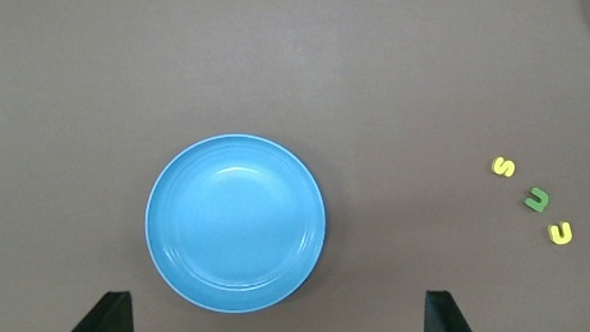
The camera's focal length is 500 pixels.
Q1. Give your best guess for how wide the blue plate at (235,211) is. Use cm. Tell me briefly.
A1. Width-wise, the blue plate at (235,211) comes in at 19.8 centimeters.

